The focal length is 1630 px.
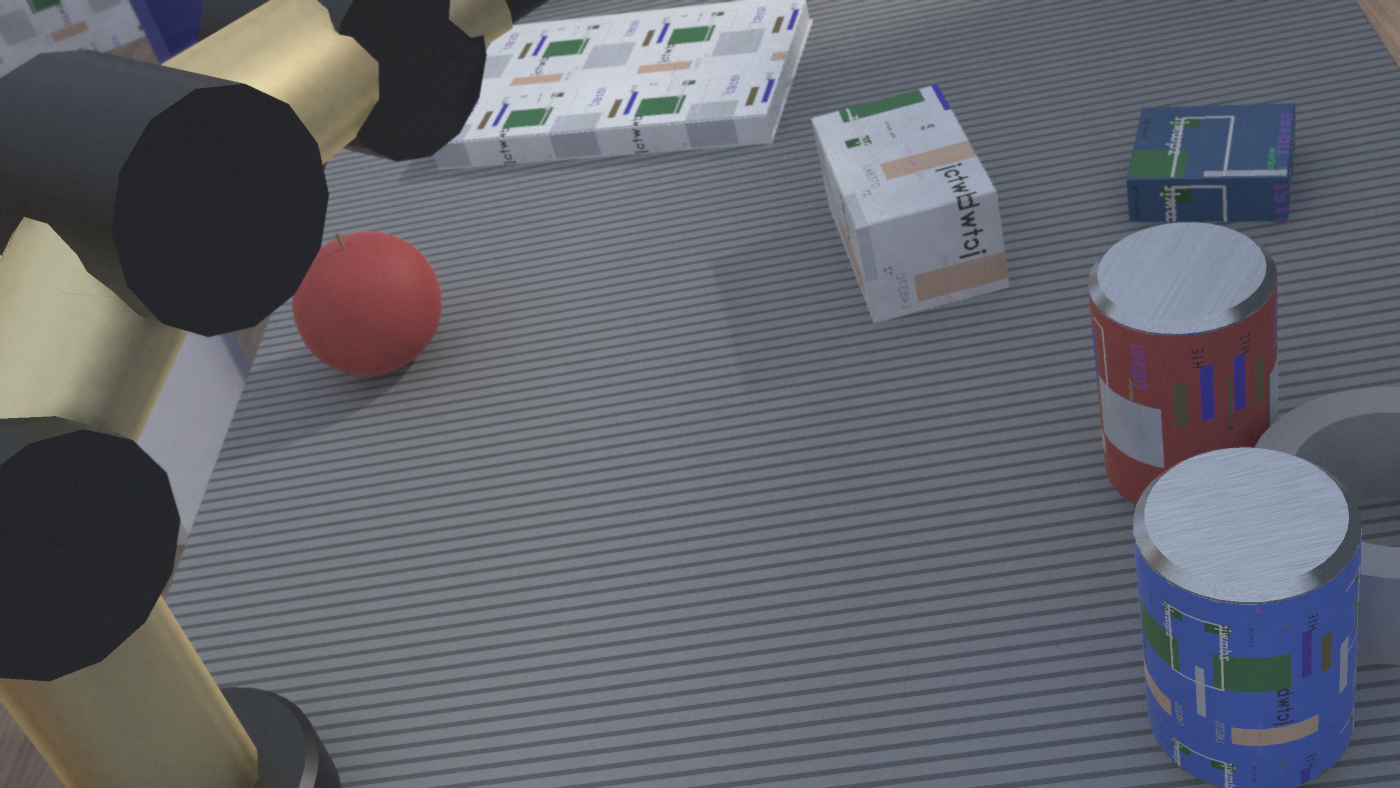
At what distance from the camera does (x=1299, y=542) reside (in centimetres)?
54.0

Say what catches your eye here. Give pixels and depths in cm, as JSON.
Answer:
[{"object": "book", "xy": [634, 84], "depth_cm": 108.5}]

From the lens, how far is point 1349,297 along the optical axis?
79.5 cm

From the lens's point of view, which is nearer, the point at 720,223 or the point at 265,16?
the point at 265,16

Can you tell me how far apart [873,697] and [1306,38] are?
54.5 cm

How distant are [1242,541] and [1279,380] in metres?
0.240

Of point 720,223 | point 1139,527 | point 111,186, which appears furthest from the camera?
point 720,223

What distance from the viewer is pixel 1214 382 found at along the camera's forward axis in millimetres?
654

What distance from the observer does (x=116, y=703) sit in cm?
59.4

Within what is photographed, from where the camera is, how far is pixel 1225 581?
0.534 meters

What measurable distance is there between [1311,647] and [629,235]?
0.533 m

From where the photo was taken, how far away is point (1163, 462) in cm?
68.6

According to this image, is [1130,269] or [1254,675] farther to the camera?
[1130,269]

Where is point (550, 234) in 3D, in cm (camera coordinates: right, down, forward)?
(-9.2, -9.8, 100.4)

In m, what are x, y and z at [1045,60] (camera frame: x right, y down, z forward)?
(0.218, -0.210, 1.031)

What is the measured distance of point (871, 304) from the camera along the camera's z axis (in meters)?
0.854

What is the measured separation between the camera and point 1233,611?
0.535m

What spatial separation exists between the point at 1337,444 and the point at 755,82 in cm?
49.3
